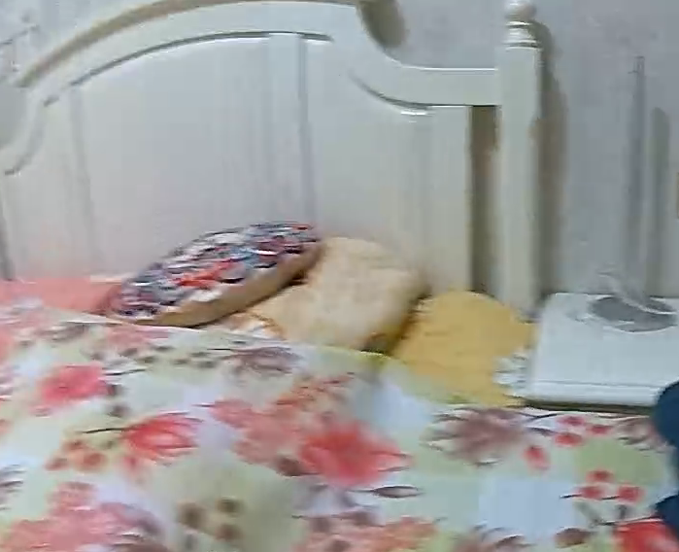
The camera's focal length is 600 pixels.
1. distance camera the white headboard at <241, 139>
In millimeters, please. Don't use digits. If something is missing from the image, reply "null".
one thousand two hundred forty-two millimetres
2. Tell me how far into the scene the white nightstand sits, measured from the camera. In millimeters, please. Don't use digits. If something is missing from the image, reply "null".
eight hundred thirty-two millimetres
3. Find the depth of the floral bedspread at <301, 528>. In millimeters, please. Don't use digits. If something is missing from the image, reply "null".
three hundred thirty-seven millimetres
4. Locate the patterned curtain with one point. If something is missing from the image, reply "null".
null
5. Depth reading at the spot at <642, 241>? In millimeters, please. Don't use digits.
one thousand thirty millimetres
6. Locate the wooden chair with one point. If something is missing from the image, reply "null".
null
